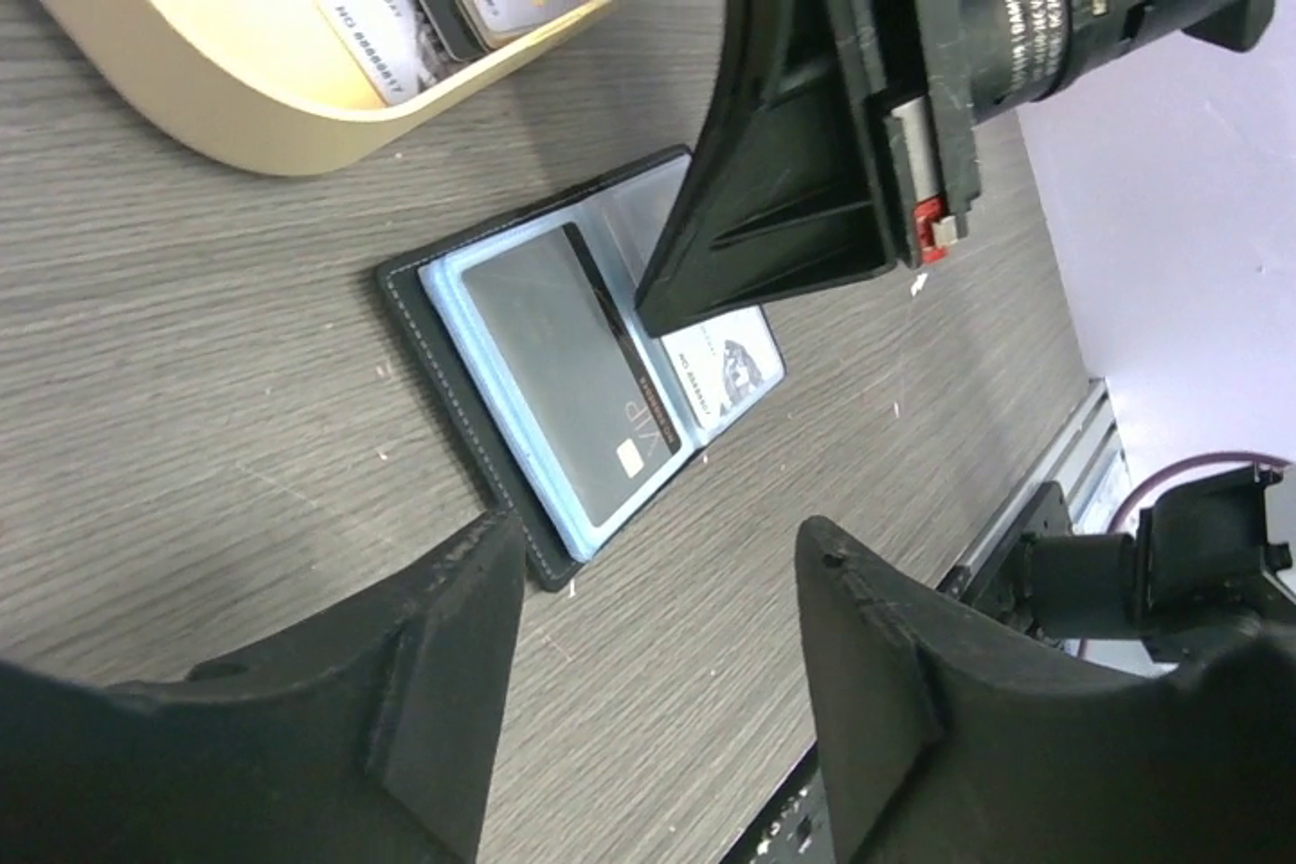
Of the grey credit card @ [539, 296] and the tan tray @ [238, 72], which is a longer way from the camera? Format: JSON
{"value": "grey credit card"}
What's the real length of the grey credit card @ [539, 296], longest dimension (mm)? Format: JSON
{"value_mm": 84}
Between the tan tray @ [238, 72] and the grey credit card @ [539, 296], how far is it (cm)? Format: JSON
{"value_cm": 10.1}
